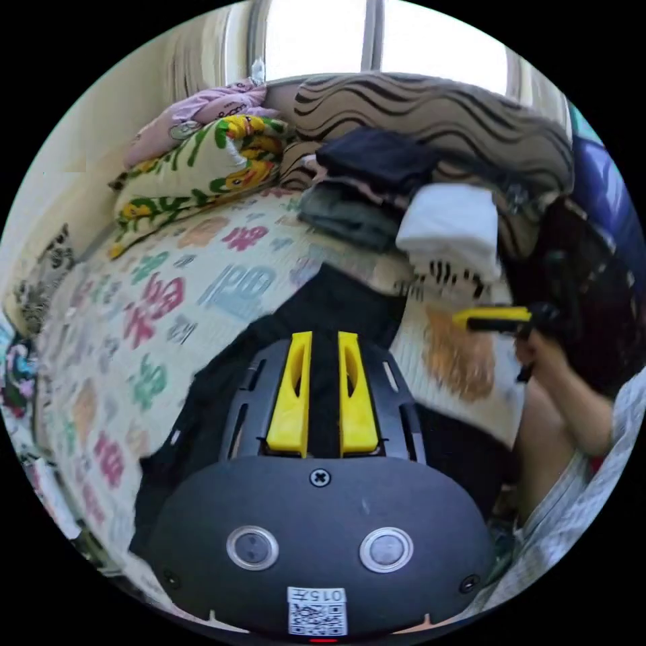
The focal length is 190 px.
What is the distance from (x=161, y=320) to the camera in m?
0.387

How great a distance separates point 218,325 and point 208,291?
120 millimetres

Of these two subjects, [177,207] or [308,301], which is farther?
[177,207]

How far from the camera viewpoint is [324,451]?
0.870ft

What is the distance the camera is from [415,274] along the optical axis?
447 millimetres

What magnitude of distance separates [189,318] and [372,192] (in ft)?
1.881

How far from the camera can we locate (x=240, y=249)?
514mm

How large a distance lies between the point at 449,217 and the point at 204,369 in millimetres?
568

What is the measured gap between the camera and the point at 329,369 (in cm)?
33.0

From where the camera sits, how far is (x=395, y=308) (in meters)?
0.399

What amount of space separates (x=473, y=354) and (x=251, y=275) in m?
0.571

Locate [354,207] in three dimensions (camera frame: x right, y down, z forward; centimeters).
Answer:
(8.2, -35.5, 48.0)

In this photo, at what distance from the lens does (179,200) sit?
62.7cm

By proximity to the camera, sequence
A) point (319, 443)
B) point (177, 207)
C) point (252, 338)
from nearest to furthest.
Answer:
point (319, 443) < point (252, 338) < point (177, 207)

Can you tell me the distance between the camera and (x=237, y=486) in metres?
0.042

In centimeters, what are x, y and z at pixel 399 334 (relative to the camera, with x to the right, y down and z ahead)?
(15.1, 0.8, 37.5)

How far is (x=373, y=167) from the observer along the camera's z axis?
0.345 metres

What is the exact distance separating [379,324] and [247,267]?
36.9 centimetres

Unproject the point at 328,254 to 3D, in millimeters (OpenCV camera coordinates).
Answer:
(5, -206, 495)

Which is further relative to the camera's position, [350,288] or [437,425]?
[350,288]

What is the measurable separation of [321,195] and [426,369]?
0.565 m

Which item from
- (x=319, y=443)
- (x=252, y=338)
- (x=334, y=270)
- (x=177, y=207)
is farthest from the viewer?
(x=177, y=207)
